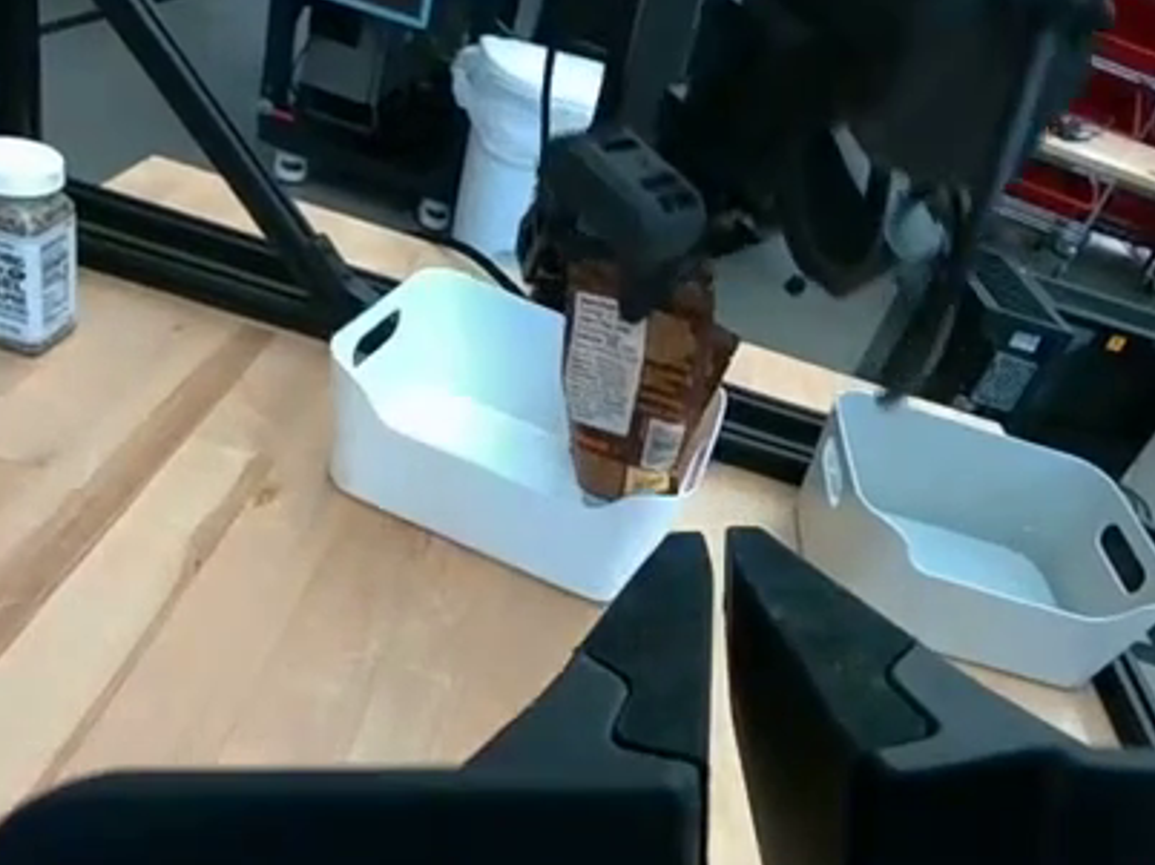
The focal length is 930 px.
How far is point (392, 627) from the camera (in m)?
0.431
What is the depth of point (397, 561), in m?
0.466
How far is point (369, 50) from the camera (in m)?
2.508
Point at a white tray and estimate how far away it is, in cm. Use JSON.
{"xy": [426, 389], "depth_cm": 57.2}
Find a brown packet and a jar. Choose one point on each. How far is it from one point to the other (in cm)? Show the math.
Brown packet: pixel (645, 366), depth ≈ 42.9 cm
Jar: pixel (12, 211), depth ≈ 45.8 cm
Difference in the image plane ≈ 32.3 cm
Depth difference = 45.8 - 42.9 = 2.9 cm
Total distance = √(difference in the image plane² + depth difference²) = √(32.3² + 2.9²) = 32.4 cm
